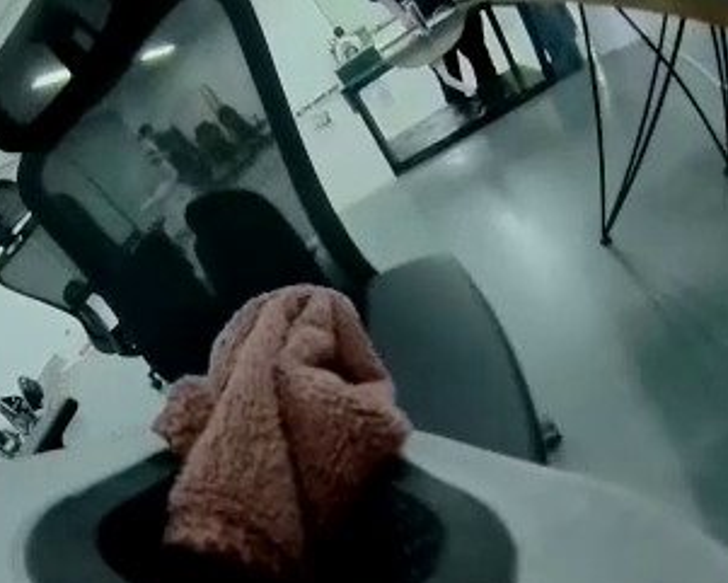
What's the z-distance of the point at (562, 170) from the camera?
1.245 meters from the camera.
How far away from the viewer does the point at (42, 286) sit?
Somewhere near 1.068 meters.
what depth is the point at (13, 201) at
I'd say 0.842 meters.
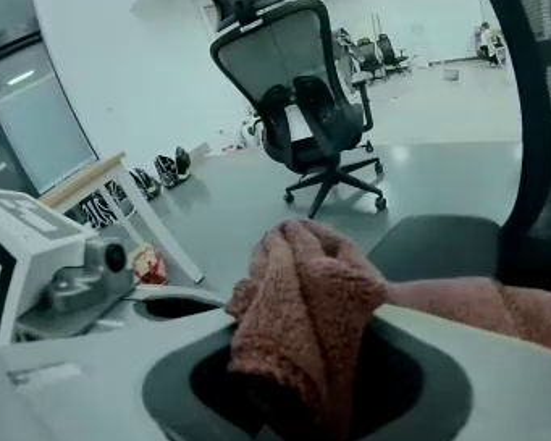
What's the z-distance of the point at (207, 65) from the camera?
3.419 meters from the camera.
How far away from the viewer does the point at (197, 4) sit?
Somewhere near 2.982 meters.
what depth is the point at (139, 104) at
I'd say 2.868 meters.
